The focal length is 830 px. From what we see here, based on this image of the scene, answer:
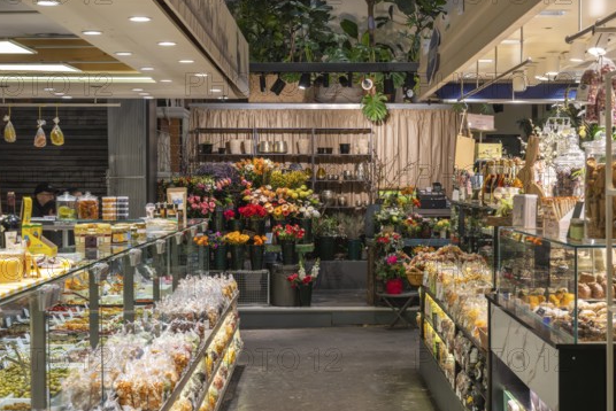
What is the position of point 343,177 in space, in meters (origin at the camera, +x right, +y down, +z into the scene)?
(0.57, -0.46, 13.70)

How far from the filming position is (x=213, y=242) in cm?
966

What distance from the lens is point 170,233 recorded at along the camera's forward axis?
17.6ft

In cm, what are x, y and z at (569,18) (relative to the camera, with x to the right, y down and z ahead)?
(177, -127, 569)

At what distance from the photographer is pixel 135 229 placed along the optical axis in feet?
16.4

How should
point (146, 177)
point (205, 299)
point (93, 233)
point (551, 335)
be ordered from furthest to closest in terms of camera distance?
point (146, 177) > point (205, 299) > point (93, 233) > point (551, 335)

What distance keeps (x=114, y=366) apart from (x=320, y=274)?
7.80 meters

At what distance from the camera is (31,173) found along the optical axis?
13.6 metres

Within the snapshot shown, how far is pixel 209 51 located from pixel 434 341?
293 cm

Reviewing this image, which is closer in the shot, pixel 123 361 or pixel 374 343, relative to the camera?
pixel 123 361

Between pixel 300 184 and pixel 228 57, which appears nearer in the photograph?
pixel 228 57

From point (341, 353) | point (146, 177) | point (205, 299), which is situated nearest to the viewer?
point (205, 299)

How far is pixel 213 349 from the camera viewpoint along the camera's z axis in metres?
5.74

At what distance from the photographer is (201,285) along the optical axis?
627 centimetres

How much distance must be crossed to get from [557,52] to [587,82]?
335 cm

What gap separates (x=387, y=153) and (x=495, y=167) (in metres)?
8.48

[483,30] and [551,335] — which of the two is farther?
[483,30]

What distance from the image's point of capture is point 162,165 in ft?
41.9

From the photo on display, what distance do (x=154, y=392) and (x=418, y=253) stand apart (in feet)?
16.4

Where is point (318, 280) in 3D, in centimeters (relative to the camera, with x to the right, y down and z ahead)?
(15, 104, 1154)

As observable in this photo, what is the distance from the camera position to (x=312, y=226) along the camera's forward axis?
10759 millimetres

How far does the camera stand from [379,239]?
9.78m

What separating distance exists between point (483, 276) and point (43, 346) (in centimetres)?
362
